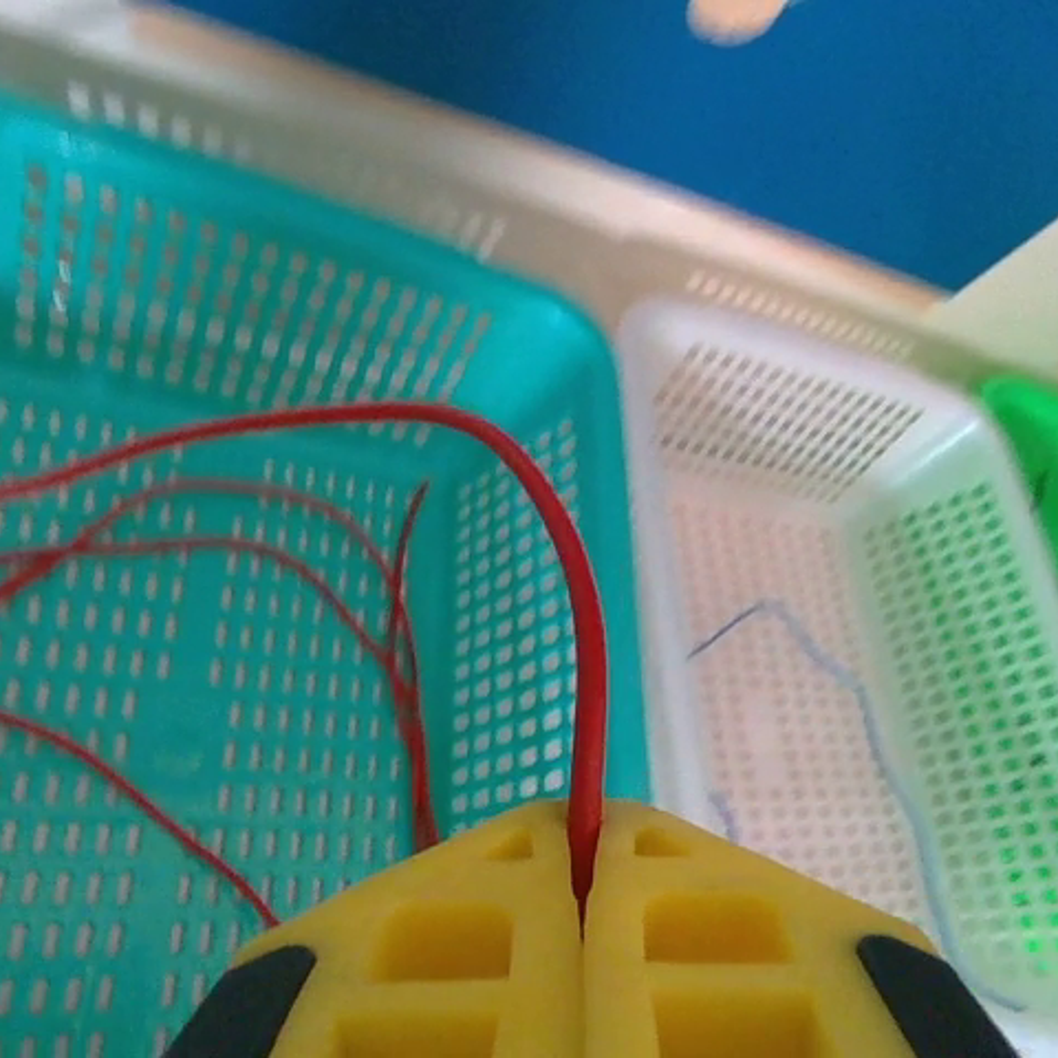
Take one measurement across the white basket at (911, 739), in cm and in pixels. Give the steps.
True size ≈ 34.6 cm
Edge pixels: (779, 328), (998, 1017)
Apparent size = √((998 − 779)² + (1017 − 328)²) = 723 px
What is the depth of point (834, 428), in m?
0.477
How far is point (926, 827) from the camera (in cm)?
46.1
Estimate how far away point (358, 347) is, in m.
0.352
